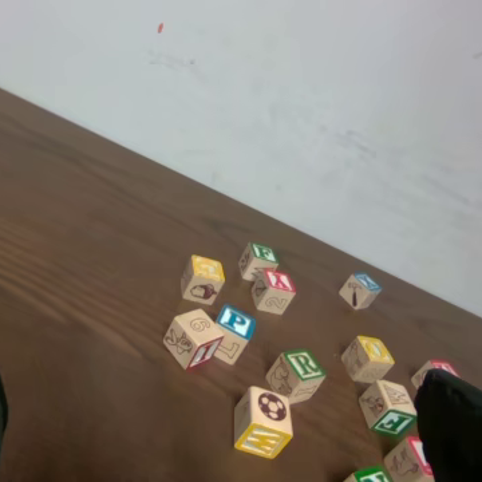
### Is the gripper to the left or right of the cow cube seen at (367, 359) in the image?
Left.

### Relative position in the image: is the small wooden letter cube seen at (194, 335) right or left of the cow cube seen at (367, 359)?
Left.

